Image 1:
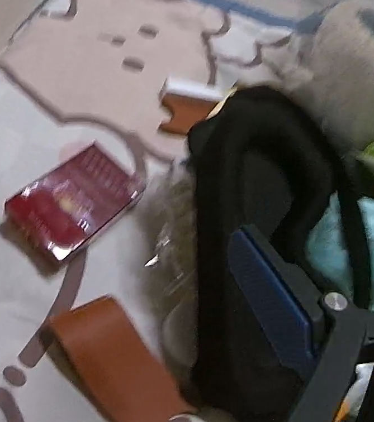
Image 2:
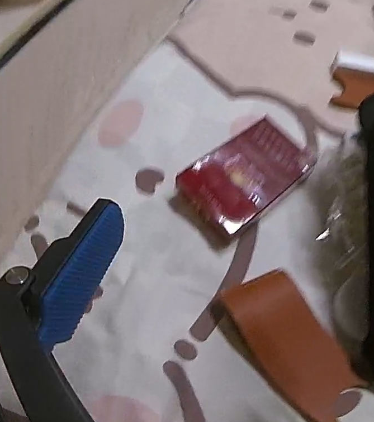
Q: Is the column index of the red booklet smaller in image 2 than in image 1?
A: no
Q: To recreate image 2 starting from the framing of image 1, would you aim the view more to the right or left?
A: left
